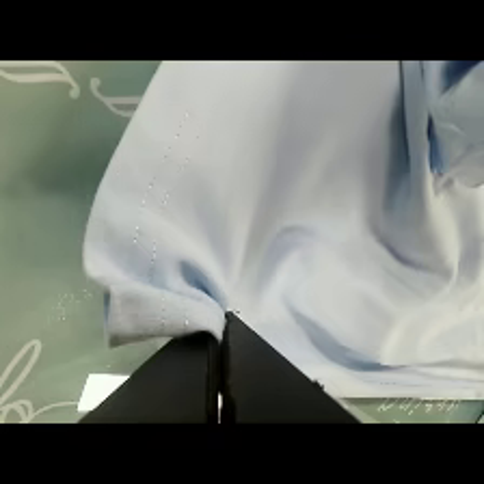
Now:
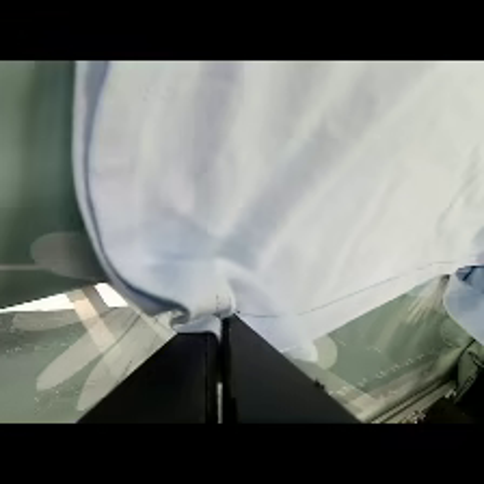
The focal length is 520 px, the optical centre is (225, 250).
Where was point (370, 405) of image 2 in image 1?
out of view
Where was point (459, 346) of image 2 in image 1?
out of view
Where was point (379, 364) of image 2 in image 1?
out of view
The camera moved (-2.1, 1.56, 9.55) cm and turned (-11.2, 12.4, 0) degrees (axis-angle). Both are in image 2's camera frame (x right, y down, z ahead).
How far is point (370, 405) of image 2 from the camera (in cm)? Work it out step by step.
Same point in image 1: out of view, so can't triangulate
Estimated depth ≈ 47.3 cm
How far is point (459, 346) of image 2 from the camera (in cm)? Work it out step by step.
Same point in image 1: out of view, so can't triangulate
Estimated depth ≈ 63.4 cm
